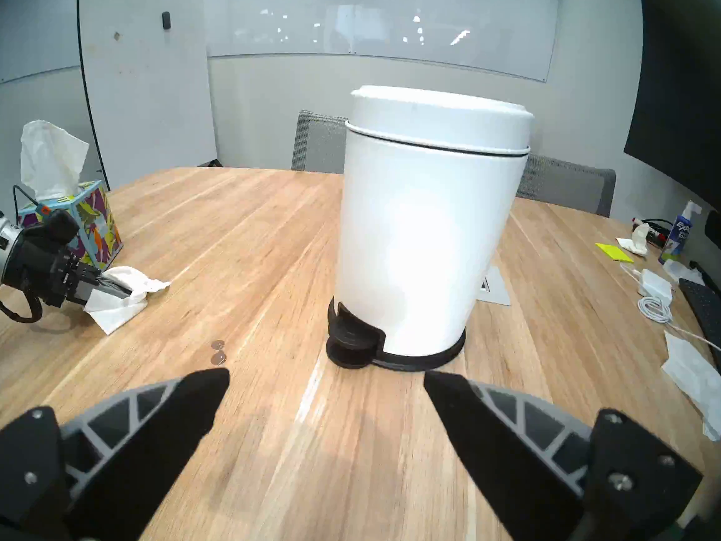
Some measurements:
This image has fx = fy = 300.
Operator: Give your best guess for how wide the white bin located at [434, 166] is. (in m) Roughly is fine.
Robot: 0.15 m
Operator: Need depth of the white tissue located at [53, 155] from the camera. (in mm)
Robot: 381 mm
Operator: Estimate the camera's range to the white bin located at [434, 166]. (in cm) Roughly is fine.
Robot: 22 cm
